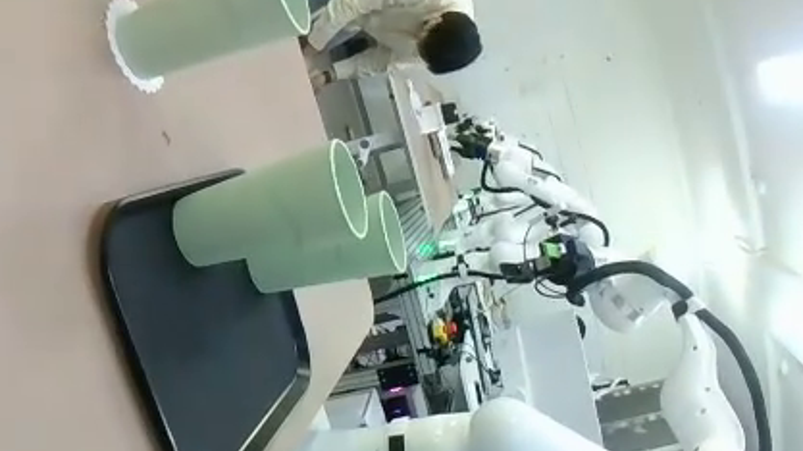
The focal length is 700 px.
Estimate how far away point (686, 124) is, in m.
4.44
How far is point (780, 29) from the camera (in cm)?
275.6
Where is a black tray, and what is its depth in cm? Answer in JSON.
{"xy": [214, 349], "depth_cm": 63.2}
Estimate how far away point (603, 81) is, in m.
4.78
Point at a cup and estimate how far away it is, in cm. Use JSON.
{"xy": [297, 205], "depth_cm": 55.6}
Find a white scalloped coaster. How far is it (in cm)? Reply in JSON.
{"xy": [120, 6], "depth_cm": 57.2}
